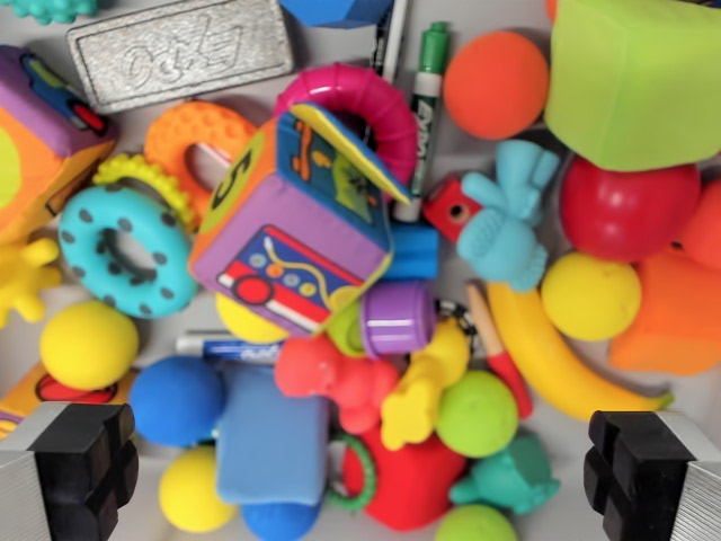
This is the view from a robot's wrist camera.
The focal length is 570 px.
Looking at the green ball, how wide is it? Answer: 5.9 centimeters
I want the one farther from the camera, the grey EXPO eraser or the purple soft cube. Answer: the grey EXPO eraser
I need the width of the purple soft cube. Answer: 10.2 centimeters
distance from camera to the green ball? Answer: 39.4 centimeters
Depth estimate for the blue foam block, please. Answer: 40.8 centimeters
